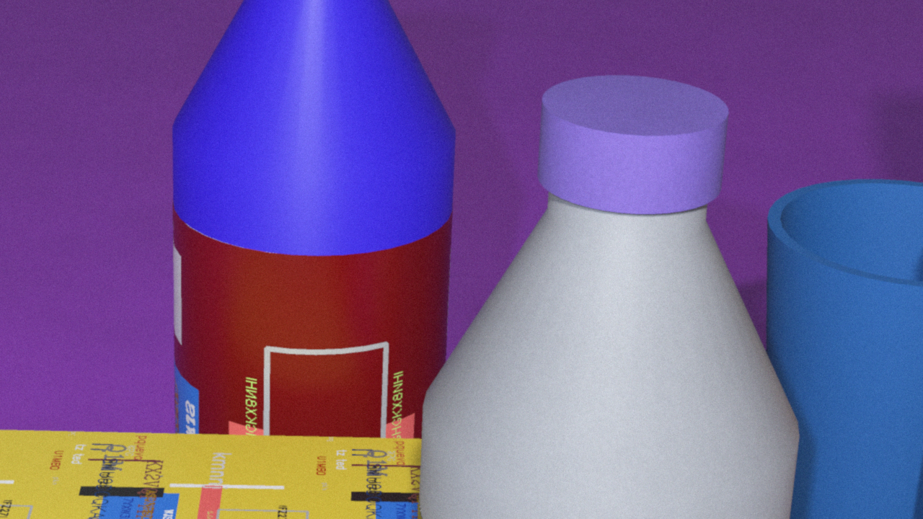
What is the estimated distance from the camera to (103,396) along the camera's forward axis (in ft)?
2.108

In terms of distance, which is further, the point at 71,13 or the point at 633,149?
the point at 71,13

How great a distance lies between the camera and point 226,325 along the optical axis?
0.481 m

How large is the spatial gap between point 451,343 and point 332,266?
8.64 inches

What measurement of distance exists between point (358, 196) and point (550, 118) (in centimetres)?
13.4

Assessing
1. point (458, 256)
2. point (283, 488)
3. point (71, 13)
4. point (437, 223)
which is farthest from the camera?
point (71, 13)

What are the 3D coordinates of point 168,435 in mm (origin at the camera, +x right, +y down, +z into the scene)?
(-65, 39, 470)

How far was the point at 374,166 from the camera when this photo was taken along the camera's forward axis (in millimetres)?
466

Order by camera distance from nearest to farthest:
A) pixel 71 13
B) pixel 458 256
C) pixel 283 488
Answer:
pixel 283 488
pixel 458 256
pixel 71 13

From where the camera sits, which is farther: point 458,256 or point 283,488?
point 458,256

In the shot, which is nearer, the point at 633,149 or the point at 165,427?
the point at 633,149

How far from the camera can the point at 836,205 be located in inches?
20.45

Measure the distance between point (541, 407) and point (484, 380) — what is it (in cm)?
1.3

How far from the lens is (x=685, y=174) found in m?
0.333

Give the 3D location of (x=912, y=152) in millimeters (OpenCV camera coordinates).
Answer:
(186, -44, 877)

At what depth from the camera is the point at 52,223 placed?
2.514 feet

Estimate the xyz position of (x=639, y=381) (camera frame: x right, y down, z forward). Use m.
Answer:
(0.028, 0.019, 0.337)

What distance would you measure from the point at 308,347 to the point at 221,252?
0.029 meters

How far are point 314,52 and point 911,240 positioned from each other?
16.0 centimetres

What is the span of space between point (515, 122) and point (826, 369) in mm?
421

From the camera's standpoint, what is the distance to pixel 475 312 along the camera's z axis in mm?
711

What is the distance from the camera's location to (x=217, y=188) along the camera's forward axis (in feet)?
1.543

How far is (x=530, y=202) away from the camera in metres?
0.805
